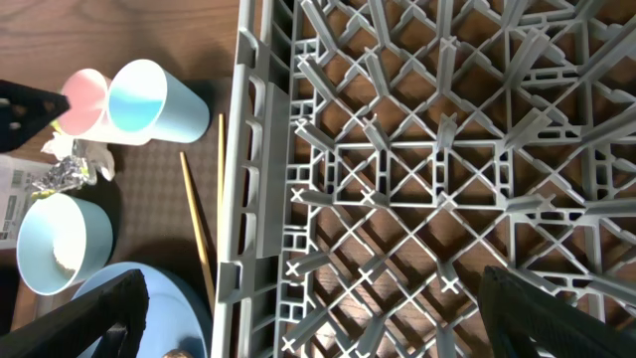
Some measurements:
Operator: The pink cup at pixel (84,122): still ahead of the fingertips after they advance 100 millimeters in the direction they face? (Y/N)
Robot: Y.
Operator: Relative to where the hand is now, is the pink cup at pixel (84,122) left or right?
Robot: Left.
